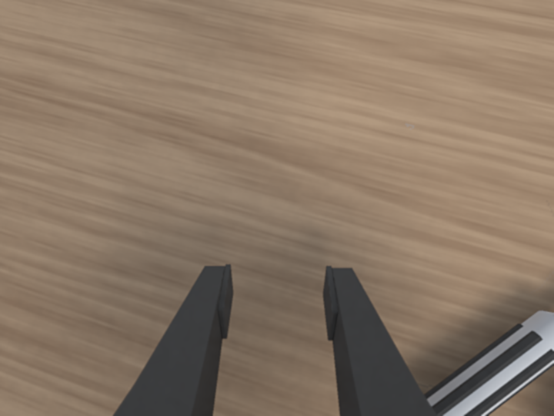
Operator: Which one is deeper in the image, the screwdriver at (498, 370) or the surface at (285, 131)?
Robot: the surface at (285, 131)
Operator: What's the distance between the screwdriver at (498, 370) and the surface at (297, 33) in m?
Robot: around 0.13 m
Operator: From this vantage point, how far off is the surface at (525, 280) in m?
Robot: around 0.11 m
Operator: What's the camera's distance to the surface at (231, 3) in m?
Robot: around 0.14 m
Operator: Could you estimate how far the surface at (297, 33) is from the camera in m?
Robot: around 0.14 m
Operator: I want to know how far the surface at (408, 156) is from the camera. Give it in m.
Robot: around 0.12 m
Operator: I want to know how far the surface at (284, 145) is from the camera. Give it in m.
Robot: around 0.13 m
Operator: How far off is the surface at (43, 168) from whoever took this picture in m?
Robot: around 0.13 m
